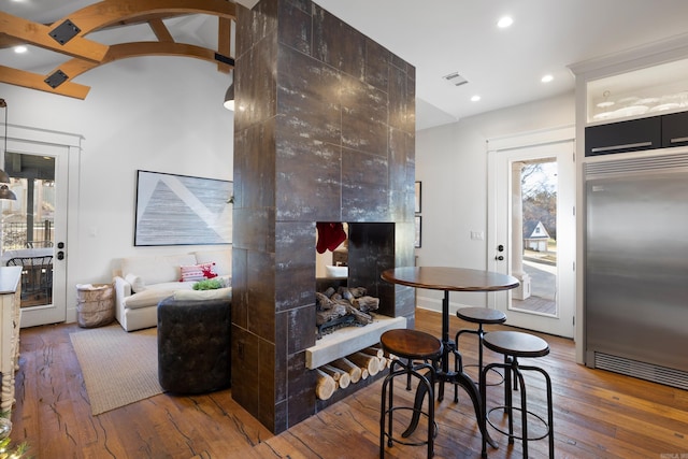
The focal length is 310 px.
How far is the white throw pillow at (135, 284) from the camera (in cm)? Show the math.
Edges: (129, 273), (141, 291)
Physical size ≈ 27.4 cm
Size in pixels = √((141 - 129)² + (291 - 273)²) = 22 px
Distance from the camera = focal length · physical size / size in pixels = 310 · 27.4 / 22 = 386.1 cm
